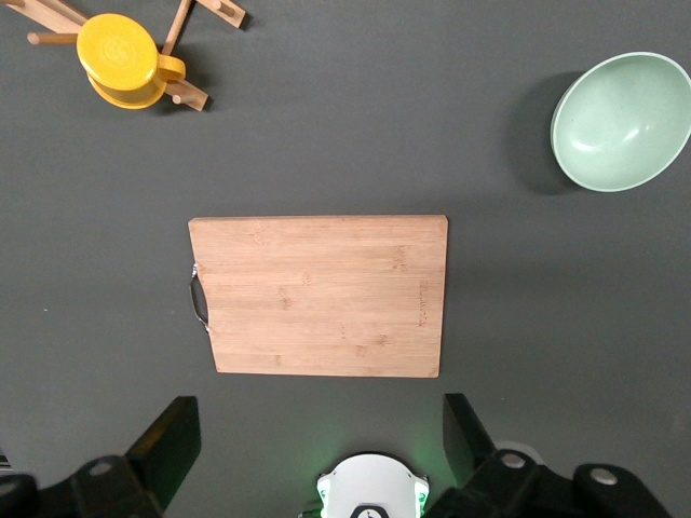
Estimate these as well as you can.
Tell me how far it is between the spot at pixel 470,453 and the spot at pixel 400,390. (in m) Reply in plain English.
As the crow flies, the spot at pixel 470,453 to the spot at pixel 400,390 is 0.534 metres.

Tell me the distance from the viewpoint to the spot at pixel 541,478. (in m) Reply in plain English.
The spot at pixel 541,478 lies at roughly 0.101 metres from the camera.

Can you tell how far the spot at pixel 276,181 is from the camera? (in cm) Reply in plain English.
From where the picture was taken, the spot at pixel 276,181 is about 52.3 centimetres away.

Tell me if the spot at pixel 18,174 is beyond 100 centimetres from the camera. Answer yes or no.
No.

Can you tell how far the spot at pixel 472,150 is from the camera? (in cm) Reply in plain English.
Relative to the camera, the spot at pixel 472,150 sits at a depth of 49.1 centimetres.

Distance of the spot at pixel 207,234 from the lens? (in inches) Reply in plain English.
The spot at pixel 207,234 is at a depth of 21.5 inches.

